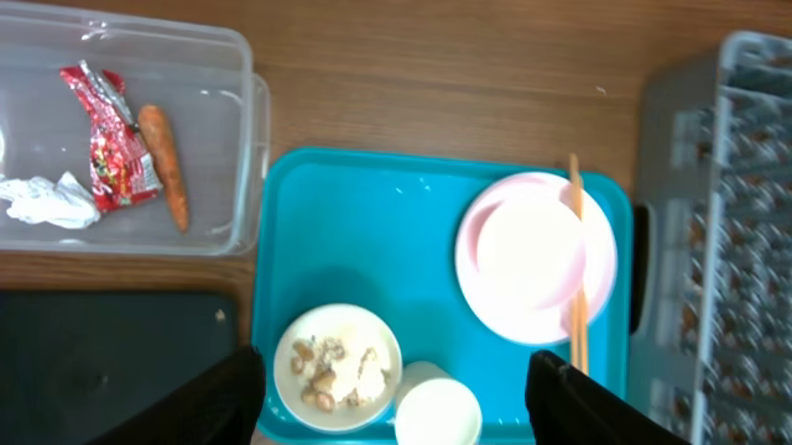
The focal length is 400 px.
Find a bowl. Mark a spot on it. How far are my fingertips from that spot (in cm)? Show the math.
Where the fingertips would meet: pixel (393, 366), depth: about 9.5 cm
Bowl: pixel (334, 320), depth: about 42.0 cm
Ahead = object depth - fingertip depth = 42.0 - 9.5 = 32.5 cm
Right of the fingertips: about -6.4 cm
Down from the fingertips: about 6.7 cm
Total distance = sqrt(ahead^2 + right^2 + down^2) = sqrt(32.5^2 + (-6.4)^2 + 6.7^2) = 33.8 cm
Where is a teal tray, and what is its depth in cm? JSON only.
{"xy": [364, 210], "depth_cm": 43.3}
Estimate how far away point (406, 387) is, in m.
0.370
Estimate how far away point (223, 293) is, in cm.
41.3
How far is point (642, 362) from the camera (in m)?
0.438
